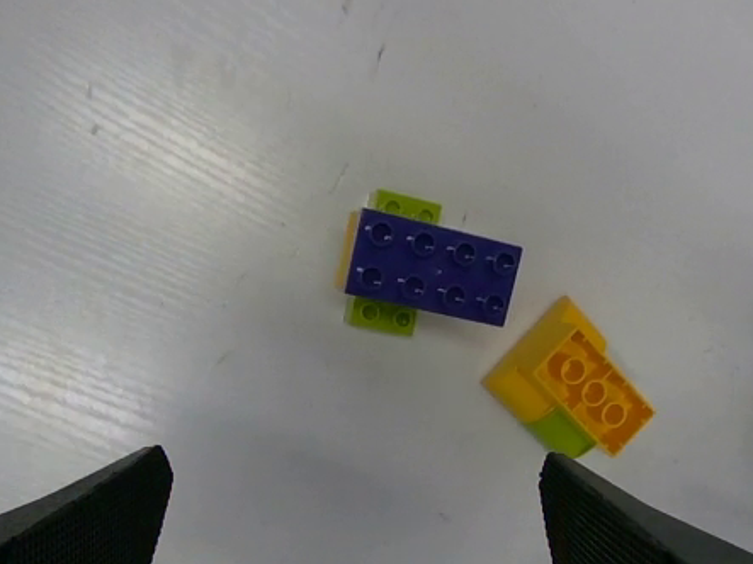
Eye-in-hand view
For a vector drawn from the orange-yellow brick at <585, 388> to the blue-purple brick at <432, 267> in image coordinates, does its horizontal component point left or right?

left

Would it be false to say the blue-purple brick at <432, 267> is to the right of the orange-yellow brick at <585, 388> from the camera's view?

yes

